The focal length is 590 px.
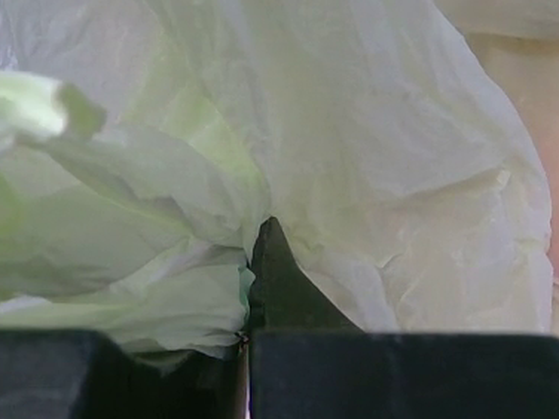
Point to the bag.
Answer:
(162, 235)

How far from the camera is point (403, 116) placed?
14.5cm

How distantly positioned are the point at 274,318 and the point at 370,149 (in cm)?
7.1

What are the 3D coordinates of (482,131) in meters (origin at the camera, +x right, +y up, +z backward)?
(0.053, 0.020, -0.152)

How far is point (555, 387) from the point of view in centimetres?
3.3

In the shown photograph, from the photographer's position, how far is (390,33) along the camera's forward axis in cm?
14.1

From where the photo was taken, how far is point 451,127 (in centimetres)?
14.9

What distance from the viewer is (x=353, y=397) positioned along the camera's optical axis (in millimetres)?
33

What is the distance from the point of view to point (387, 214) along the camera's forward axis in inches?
6.01

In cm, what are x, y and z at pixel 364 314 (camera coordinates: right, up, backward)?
(2.2, -2.7, -15.2)

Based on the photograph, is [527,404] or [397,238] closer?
[527,404]

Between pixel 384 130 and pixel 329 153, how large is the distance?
0.050ft

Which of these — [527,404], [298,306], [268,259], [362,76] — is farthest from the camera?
[362,76]

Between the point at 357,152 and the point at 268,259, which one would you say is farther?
the point at 357,152

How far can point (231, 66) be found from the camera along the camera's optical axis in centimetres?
13.5

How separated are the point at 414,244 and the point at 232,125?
0.06 metres

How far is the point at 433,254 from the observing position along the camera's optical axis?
16.0 centimetres
